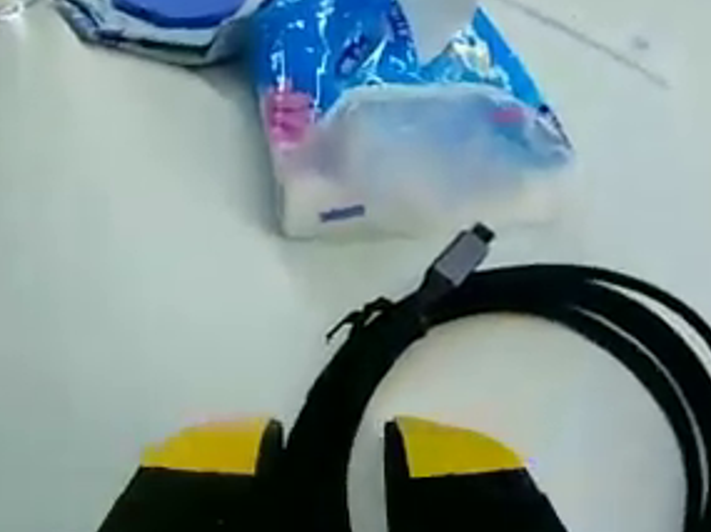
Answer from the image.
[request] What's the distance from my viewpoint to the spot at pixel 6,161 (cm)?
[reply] about 19.9 cm
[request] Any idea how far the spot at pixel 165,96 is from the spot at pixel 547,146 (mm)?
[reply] about 175 mm
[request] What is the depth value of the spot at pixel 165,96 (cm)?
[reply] about 23.4 cm
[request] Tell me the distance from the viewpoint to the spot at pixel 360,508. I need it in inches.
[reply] about 4.9 in
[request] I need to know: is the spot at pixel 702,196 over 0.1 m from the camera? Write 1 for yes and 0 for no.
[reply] 1
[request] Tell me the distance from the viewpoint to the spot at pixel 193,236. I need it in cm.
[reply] about 17.9 cm
